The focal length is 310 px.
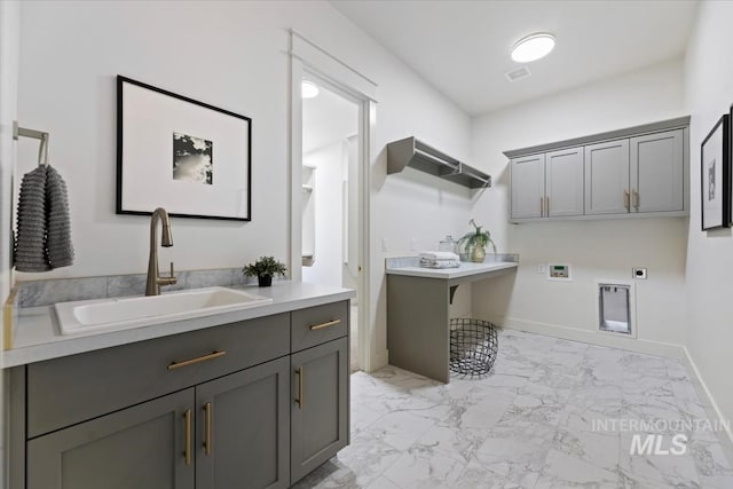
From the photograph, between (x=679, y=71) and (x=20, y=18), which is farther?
(x=679, y=71)

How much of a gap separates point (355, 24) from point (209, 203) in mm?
1899

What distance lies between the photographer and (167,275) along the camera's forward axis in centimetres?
144

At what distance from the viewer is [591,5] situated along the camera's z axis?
2.26 meters

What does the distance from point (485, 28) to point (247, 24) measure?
72.8 inches

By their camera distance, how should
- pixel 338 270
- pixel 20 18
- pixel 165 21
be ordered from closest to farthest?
pixel 20 18 < pixel 165 21 < pixel 338 270

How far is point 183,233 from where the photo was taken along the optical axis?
5.02 feet

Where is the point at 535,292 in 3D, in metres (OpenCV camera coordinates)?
(2.02, 0.57, 3.70)

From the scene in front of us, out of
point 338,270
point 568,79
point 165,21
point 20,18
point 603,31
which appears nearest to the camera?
point 20,18

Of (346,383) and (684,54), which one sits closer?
(346,383)

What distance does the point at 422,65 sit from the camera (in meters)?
3.04

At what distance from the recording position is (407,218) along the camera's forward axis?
10.1ft

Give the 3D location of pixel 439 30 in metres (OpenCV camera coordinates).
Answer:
(0.60, -1.75, 2.54)

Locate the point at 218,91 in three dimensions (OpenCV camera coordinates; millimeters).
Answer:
(-793, -821, 1657)

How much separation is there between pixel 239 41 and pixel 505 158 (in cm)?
324

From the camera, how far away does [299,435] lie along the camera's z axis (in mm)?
1312

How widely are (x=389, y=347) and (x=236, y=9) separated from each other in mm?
2629

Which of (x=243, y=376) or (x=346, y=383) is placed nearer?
(x=243, y=376)

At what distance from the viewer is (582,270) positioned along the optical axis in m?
3.40

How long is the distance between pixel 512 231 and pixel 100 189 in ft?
12.7

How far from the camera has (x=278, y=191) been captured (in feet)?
6.27

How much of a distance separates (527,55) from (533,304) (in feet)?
8.65

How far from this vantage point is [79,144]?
1238 mm
